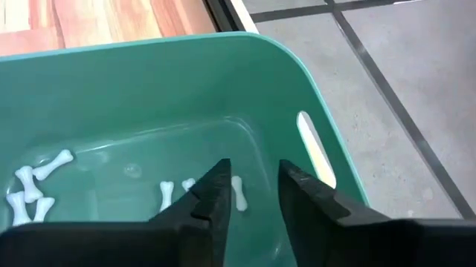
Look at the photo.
Relative to my fingertips, how far to the side is the white bone located at 42,171? Tell me briefly.
Answer:
About 0.141 m left, I think.
Measured only along the gripper's pointing direction, how far away from the fingertips is the white bone located at 42,171? Tell me briefly.
Answer:
0.046 m forward.
